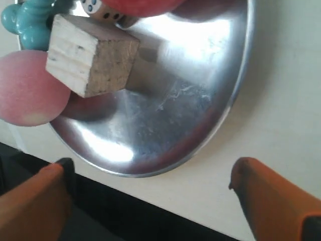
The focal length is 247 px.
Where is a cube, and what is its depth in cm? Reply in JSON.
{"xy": [90, 55], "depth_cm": 18.7}
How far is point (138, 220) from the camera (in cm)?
27.1
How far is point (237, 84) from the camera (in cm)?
16.5
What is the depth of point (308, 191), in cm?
17.1
